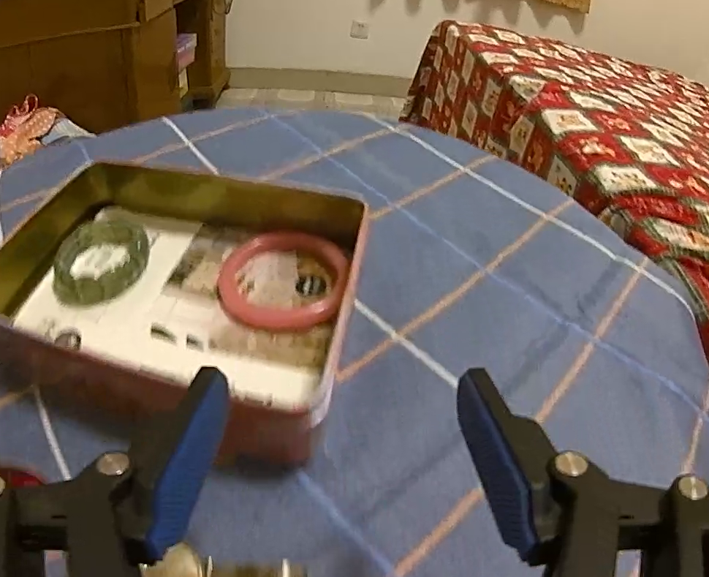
dist the point at <181, 96> to the tin box @ <131, 391> (m) = 1.702
how much farther the point at <181, 96> is than the tin box @ <131, 391> (m) = 1.386
the point at <708, 386>/the point at <80, 50> farther from lens = point at <80, 50>
